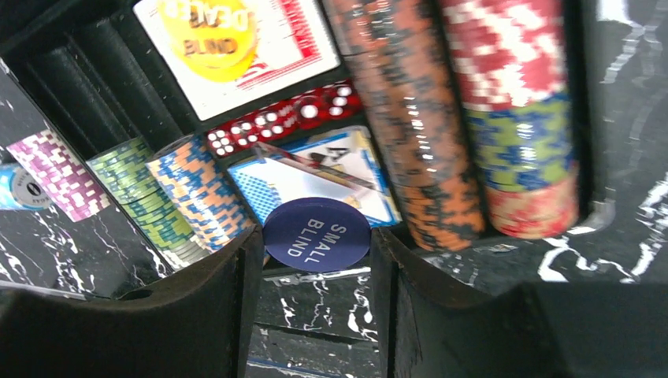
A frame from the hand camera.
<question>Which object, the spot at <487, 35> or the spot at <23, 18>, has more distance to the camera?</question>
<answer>That would be the spot at <23, 18>.</answer>
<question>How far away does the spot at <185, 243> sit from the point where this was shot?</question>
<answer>Maybe 24.2 cm.</answer>
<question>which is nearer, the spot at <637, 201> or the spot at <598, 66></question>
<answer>That would be the spot at <598, 66>.</answer>
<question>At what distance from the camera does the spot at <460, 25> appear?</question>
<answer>I'd say 13.0 cm.</answer>
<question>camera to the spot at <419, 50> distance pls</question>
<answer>Around 13.7 cm.</answer>
